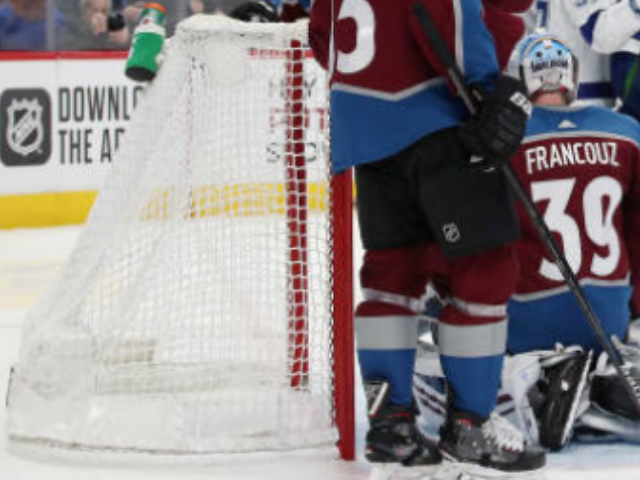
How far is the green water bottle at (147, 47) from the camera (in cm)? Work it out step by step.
Edges: (157, 3), (137, 82)
Actual span ≈ 17.3 cm
Apparent span = √((157 - 137)² + (82 - 3)²) = 81 px
Focal length ≈ 3460 px
Depth = focal length × actual span / apparent span = 3460 × 17.3 / 81 = 739.0 cm
